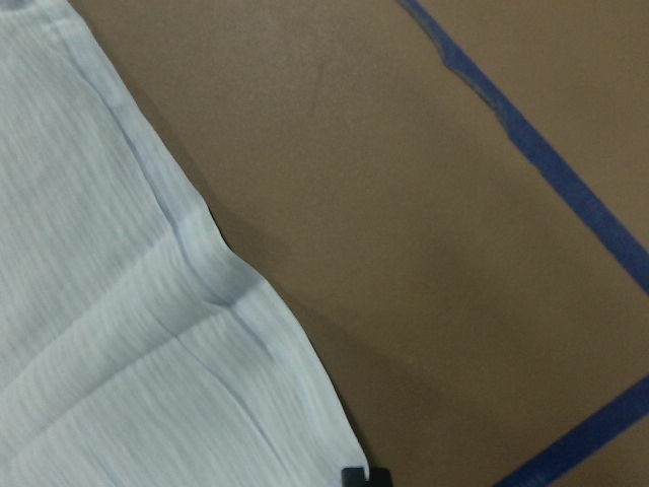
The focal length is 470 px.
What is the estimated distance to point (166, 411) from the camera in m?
0.188

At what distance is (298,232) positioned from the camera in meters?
0.192

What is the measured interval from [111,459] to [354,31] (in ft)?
0.669

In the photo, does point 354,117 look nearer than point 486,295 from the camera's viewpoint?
No

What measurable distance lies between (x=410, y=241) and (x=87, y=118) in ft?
0.518

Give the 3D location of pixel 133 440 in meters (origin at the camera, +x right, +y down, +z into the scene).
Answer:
(-0.078, 0.080, 0.189)

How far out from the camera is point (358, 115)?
0.641 ft

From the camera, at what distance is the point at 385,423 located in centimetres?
17.4

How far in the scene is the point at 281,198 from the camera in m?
0.196

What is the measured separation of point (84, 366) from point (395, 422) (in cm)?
13.1

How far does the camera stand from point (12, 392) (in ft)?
0.665

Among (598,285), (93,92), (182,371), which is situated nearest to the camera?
(598,285)

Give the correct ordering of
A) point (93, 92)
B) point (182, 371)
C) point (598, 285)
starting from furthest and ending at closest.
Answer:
point (93, 92), point (182, 371), point (598, 285)

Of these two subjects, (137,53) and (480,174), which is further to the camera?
(137,53)

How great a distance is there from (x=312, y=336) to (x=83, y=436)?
0.104 meters

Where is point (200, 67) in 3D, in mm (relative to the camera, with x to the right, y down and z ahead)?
(-57, -79, 213)

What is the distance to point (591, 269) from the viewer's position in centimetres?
17.0

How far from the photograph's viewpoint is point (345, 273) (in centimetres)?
18.6

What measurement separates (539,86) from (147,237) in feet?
0.563

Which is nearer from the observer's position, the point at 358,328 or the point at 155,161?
the point at 358,328

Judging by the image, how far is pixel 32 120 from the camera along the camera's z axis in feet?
0.729

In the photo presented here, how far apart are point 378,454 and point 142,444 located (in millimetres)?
94

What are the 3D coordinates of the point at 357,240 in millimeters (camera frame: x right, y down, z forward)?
(13, 0, 187)
